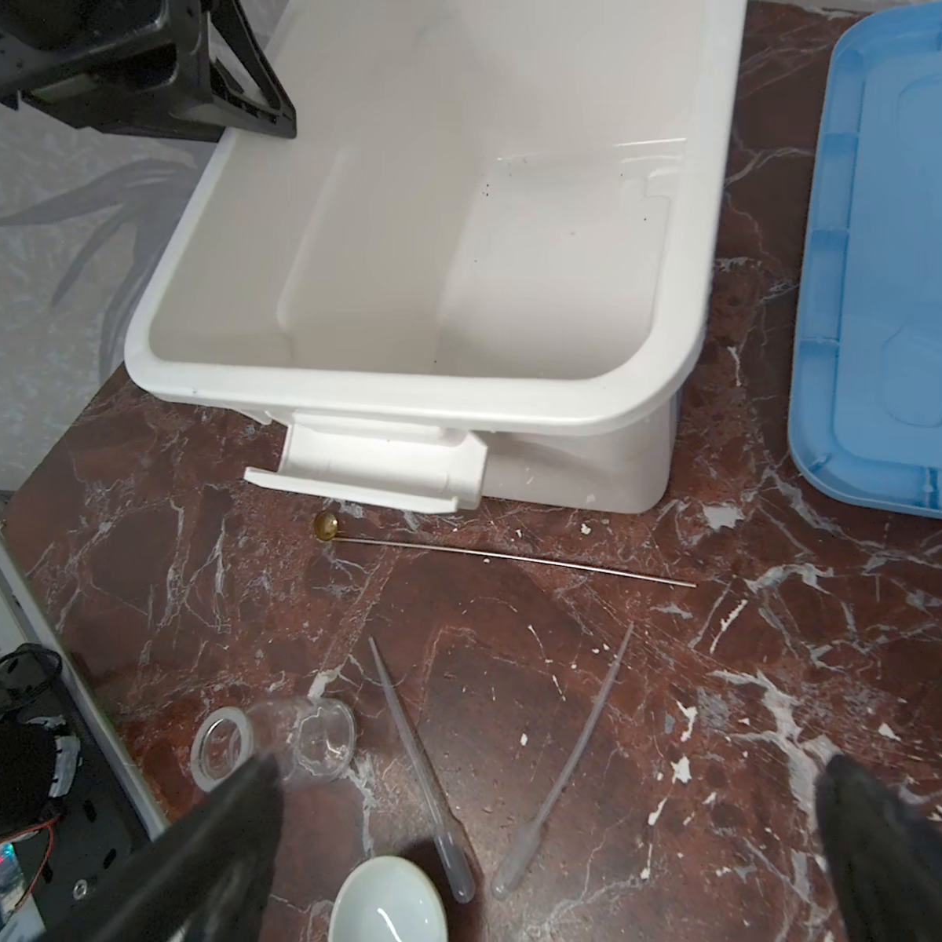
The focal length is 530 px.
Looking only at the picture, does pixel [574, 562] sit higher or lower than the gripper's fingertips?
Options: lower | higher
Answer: higher
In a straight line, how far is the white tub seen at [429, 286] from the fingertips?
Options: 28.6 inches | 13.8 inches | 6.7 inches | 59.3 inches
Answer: 13.8 inches
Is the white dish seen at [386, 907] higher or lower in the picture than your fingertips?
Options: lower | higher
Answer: lower
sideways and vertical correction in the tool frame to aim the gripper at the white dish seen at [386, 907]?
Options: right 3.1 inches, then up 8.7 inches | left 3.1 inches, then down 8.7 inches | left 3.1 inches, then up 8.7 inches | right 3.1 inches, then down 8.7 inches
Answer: left 3.1 inches, then down 8.7 inches
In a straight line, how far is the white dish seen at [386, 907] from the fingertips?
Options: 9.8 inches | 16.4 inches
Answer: 9.8 inches
